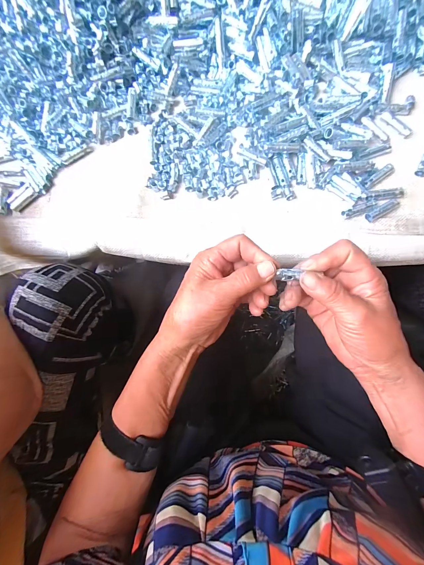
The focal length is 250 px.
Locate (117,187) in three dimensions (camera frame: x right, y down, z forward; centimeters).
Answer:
(-12.9, -12.9, 34.3)

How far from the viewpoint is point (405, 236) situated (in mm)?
293

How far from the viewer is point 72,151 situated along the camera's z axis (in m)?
0.35

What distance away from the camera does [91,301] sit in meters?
0.32

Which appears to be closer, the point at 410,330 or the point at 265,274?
the point at 265,274

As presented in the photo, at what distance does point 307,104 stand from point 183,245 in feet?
0.78

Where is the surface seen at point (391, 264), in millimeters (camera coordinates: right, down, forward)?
(213, -21, 300)

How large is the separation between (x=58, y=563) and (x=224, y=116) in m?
0.48

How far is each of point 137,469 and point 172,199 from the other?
30.5 cm

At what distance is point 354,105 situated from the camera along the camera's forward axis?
0.30 m

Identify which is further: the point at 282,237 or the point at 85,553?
the point at 282,237

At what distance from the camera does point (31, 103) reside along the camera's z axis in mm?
345

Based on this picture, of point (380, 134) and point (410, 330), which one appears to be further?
point (410, 330)

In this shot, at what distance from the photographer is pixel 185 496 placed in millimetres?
232

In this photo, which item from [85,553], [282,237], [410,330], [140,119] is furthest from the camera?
[410,330]

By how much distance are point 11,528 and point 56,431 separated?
0.11m

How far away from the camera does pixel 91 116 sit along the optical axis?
349 millimetres

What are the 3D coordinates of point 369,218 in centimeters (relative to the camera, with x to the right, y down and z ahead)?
(18.4, -7.5, 29.5)

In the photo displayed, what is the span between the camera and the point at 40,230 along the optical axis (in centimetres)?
35.3

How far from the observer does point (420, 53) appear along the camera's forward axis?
0.31 meters

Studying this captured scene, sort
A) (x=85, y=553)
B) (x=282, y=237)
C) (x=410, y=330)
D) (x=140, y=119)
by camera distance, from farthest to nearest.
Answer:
(x=410, y=330) → (x=140, y=119) → (x=282, y=237) → (x=85, y=553)

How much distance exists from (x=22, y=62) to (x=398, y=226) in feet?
1.69

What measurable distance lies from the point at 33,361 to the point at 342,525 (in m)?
0.34
